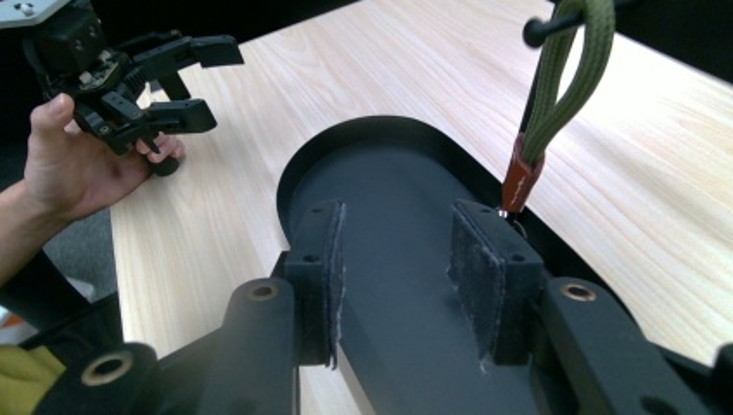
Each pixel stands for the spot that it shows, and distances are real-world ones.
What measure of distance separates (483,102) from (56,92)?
1.179 ft

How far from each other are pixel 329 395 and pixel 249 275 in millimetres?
106

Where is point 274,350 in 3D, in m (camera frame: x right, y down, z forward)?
(-0.013, 0.021, 0.055)

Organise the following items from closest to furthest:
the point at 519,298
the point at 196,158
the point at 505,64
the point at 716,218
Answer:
the point at 519,298, the point at 716,218, the point at 196,158, the point at 505,64

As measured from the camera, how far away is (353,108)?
393 mm

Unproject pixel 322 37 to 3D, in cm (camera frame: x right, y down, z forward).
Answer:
(-5.6, -21.8, 48.1)

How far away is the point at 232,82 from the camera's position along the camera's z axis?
441 mm

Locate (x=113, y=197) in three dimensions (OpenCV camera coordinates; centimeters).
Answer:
(-22.9, -0.8, 33.8)

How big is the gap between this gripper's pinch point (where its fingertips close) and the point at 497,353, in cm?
4.6

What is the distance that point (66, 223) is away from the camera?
1.091ft

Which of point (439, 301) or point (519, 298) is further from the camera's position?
point (439, 301)

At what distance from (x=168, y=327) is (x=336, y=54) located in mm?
347

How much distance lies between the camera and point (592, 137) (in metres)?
0.336

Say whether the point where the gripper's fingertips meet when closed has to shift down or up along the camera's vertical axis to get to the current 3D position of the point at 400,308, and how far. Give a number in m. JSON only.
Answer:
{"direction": "down", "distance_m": 0.063}

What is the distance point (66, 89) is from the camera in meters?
0.268

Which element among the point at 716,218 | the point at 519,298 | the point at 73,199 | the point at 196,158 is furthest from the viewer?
the point at 196,158

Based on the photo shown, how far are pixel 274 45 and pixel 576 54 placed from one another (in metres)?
0.359

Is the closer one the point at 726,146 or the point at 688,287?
the point at 688,287

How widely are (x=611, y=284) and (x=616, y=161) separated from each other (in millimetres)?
120

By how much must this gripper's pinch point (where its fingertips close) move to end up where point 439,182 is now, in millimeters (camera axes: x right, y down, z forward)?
(54, -27, 206)

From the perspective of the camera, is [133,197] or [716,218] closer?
[716,218]

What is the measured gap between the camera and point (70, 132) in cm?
28.4

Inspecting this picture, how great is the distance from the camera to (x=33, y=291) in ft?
1.416

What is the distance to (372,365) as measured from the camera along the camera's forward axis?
0.239m

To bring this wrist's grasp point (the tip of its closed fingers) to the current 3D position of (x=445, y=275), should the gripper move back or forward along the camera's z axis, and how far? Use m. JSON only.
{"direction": "forward", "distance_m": 0.157}

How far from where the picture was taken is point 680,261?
25.9 centimetres

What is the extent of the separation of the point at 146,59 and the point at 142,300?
187mm
